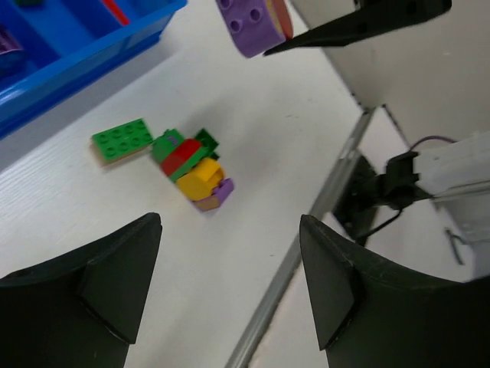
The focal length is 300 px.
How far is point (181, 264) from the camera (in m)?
0.380
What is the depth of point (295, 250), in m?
0.501
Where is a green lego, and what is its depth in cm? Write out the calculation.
Location: (165, 143)
Edges: (153, 156), (177, 131)
Size in pixels = sqrt((177 - 153)^2 + (156 - 131)^2) = 35 px
Real size: about 4.3 cm
Depth = focal length * real size / size in pixels = 300 * 4.3 / 35 = 36.9 cm
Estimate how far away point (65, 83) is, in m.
0.307
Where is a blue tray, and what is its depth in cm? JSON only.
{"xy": [73, 40], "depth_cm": 35.8}
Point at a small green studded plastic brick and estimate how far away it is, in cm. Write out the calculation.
Location: (118, 142)
Edges: (98, 149), (148, 131)
Size in pixels = sqrt((148 - 98)^2 + (149 - 131)^2) = 53 px
Real size: about 6.1 cm
Depth = focal length * real size / size in pixels = 300 * 6.1 / 53 = 34.5 cm
